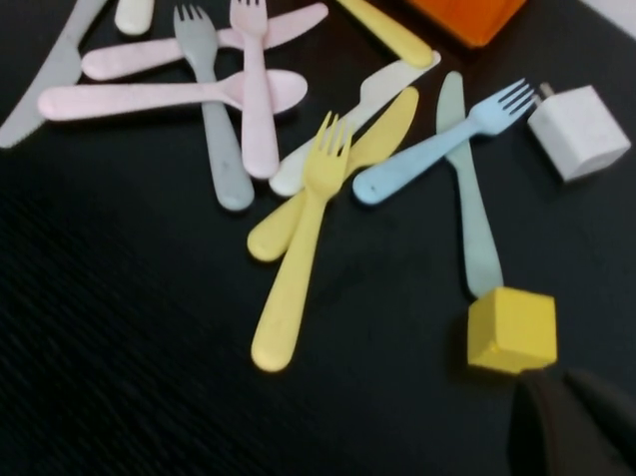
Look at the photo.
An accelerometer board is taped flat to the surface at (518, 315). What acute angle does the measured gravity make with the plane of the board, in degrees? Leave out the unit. 88
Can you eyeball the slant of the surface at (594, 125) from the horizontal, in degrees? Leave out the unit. 1
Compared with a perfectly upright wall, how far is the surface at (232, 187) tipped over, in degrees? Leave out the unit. 85
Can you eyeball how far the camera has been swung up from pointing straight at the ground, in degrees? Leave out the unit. 30
